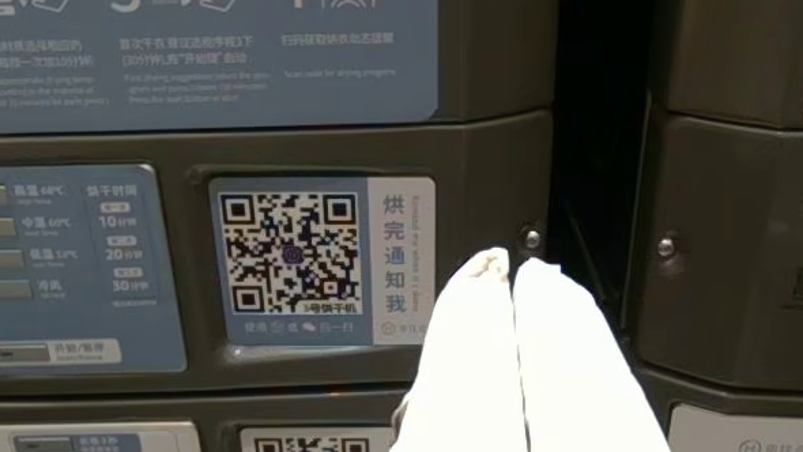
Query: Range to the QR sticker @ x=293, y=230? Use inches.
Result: That's 16.1 inches.
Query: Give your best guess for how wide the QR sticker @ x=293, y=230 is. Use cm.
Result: I'd say 6.3 centimeters.
